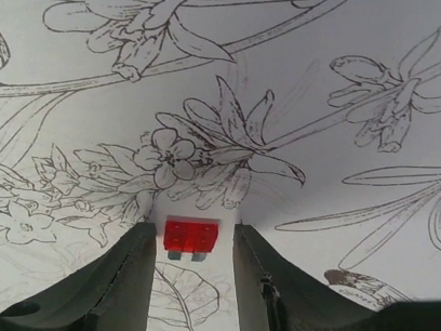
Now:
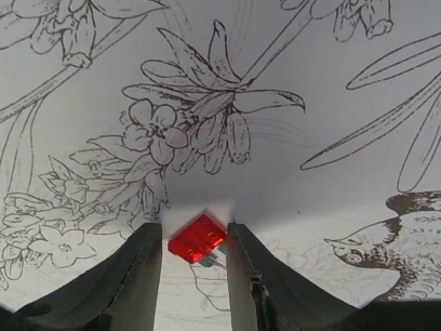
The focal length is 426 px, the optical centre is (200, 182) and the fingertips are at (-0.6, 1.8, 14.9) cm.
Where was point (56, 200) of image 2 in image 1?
[39, 184]
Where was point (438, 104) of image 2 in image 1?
[399, 215]
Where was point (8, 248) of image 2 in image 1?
out of view
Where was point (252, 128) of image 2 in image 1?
[253, 184]
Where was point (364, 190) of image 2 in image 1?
[313, 258]
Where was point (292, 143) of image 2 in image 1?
[278, 207]
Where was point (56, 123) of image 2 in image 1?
[76, 118]
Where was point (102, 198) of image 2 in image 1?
[87, 196]
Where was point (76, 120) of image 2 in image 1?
[97, 122]
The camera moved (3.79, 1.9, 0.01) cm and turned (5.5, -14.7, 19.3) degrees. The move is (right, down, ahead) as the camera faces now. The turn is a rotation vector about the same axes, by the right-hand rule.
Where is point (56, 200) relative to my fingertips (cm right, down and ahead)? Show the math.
Same point in image 1: (39, 184)
Lens distortion: small
With the camera's turn undone = (39, 184) rotated by (-5.5, 14.7, -19.3) degrees = (168, 256)
Disparity in x = 168 - 56 = 112 px
Pixels from centre = 168 - 200 = -32 px
Depth = (focal length × move right - pixels from centre × move ahead) / disparity = (426 × 3.79 - (-32) × 0.01) / 112 = (1614.54 - (-0.32)) / 112 = 1614.86 / 112 = 14.4 cm
Right of the camera = (x - centre x) × depth / focal length = (56 - 200) × 14.4 / 426 = -4.9 cm
Down from the camera = (y - centre y) × depth / focal length = (200 - 182) × 14.4 / 426 = 0.6 cm
Offset = (right, down, depth) - fingertips = (-4.9, 0.6, 14.4) - (-0.6, 1.8, 14.9) = (-4.3, -1.2, -0.5) cm
Between the fingers? maybe
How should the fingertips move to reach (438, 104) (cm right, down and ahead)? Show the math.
Same point in image 1: (399, 215)
Lens distortion: small
With the camera's turn undone = (399, 215) rotated by (-5.5, 14.7, -19.3) degrees = (561, 164)
Disparity in x = 561 - 438 = 123 px
Pixels from centre = 561 - 200 = 361 px
Depth = (focal length × move right - pixels from centre × move ahead) / disparity = (426 × 3.79 - 361 × 0.01) / 123 = (1614.54 - 3.61) / 123 = 1610.93 / 123 = 13.1 cm
Right of the camera = (x - centre x) × depth / focal length = (438 - 200) × 13.1 / 426 = 7.3 cm
Down from the camera = (y - centre y) × depth / focal length = (104 - 182) × 13.1 / 426 = -2.4 cm
Offset = (right, down, depth) - fingertips = (7.3, -2.4, 13.1) - (-0.6, 1.8, 14.9) = (7.9, -4.2, -1.8) cm
Between the fingers? no
